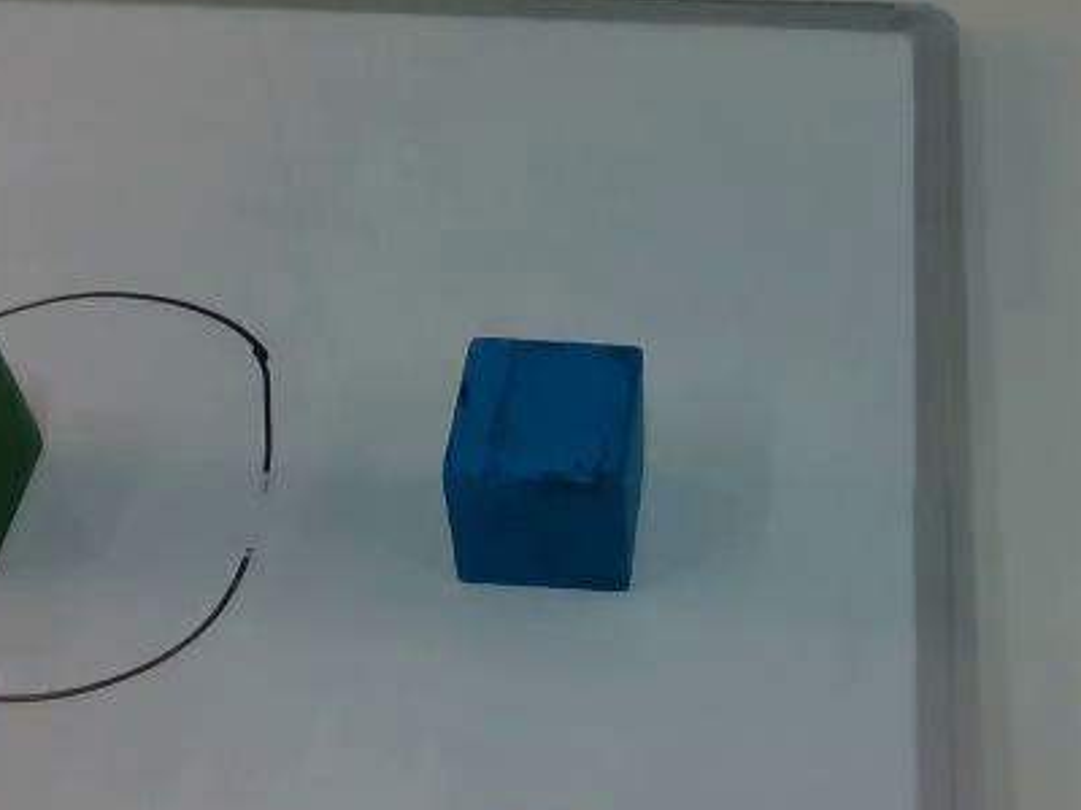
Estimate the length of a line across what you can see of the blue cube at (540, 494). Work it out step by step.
True span ≈ 6.8 cm
Opposite edges: (536, 587), (549, 342)
Apparent span = √((549 − 536)² + (587 − 342)²) = 245 px
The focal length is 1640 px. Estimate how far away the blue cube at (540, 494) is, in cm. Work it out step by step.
Depth = focal length × true span ÷ apparent span = 1640 × 6.8 ÷ 245 = 45.5 cm
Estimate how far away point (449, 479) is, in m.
0.421
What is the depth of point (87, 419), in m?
0.505
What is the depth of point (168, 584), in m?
0.465
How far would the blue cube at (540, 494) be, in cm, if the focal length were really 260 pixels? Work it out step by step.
Depth = focal length × true span ÷ apparent span = 260 × 6.8 ÷ 245 = 7.2 cm
